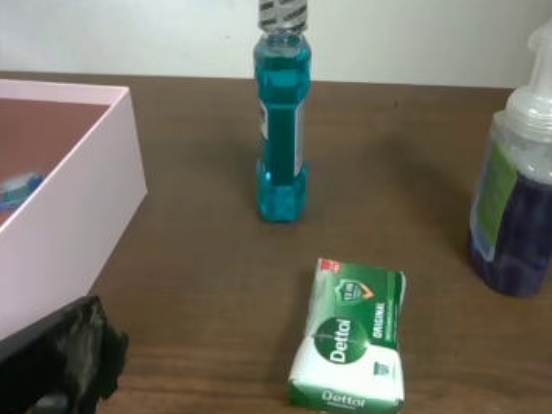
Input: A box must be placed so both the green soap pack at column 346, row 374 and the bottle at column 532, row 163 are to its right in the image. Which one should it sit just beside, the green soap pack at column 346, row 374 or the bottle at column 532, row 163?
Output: The green soap pack.
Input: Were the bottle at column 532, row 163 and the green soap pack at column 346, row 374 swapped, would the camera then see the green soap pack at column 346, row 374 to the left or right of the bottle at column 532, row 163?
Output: Right.
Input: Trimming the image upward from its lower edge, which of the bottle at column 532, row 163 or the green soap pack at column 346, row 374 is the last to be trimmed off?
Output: The bottle.
